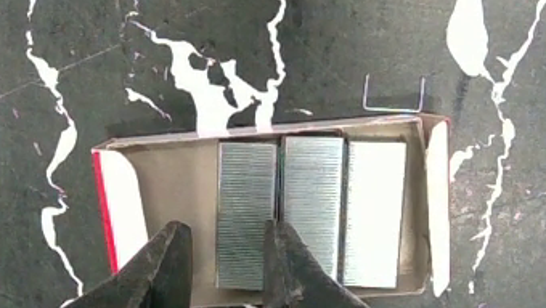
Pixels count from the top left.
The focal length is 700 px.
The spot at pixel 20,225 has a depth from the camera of 16.3 centimetres.
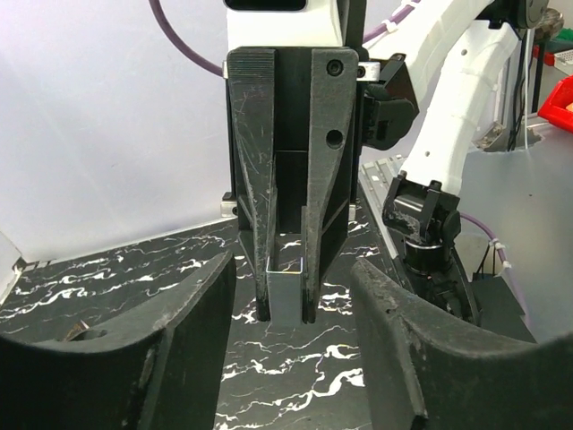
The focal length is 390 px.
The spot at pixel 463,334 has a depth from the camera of 7.5 centimetres.
